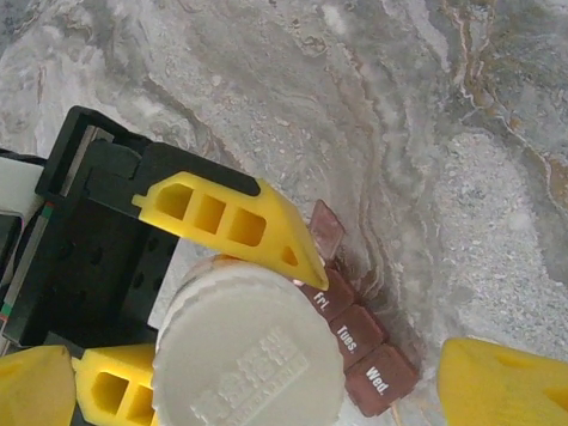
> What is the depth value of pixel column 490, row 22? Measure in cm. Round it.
31 centimeters.
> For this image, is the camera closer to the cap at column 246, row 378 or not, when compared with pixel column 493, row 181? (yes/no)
Yes.
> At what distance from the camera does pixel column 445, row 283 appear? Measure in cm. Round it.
30 centimeters.
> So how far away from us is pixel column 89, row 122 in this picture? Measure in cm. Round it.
16 centimeters.
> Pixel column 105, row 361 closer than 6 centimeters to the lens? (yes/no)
No.
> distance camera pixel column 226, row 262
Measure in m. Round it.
0.14 meters.
